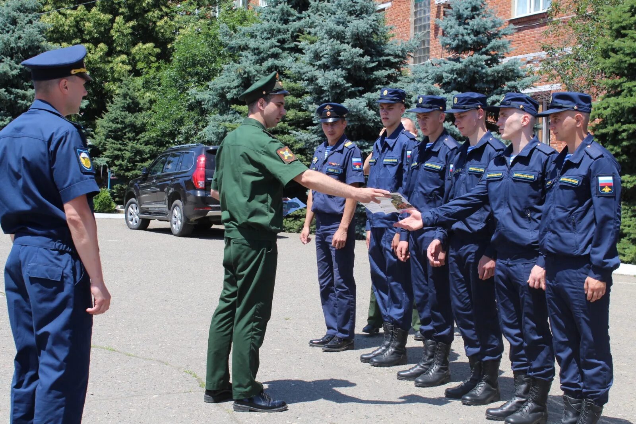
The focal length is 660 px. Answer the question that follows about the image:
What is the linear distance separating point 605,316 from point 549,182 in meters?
0.90

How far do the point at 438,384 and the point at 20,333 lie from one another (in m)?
3.18

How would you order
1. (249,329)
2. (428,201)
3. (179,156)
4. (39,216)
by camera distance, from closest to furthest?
(39,216)
(249,329)
(428,201)
(179,156)

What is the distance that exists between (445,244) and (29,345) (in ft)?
9.99

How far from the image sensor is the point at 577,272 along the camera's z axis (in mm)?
3848

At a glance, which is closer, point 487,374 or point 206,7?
point 487,374

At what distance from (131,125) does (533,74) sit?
1659cm

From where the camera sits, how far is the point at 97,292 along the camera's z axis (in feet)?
10.5

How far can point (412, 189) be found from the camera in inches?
221

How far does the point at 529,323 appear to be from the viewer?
4207 millimetres

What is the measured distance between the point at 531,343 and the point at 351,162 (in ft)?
8.81

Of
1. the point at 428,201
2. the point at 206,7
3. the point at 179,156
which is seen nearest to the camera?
the point at 428,201

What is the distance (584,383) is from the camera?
153 inches

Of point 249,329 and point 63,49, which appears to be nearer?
point 63,49

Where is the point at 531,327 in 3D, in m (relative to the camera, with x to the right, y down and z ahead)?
(1.37, 0.74, 4.20)

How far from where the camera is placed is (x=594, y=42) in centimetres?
1250

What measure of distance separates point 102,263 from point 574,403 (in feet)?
28.7

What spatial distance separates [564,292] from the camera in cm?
388

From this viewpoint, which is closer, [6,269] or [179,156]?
[6,269]

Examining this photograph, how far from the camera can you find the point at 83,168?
3143 millimetres

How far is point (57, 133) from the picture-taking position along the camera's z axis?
10.2 feet

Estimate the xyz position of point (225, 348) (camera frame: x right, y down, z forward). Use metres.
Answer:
(-0.64, 0.95, 4.56)

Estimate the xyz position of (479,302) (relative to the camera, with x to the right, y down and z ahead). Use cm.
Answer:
(117, 66, 475)
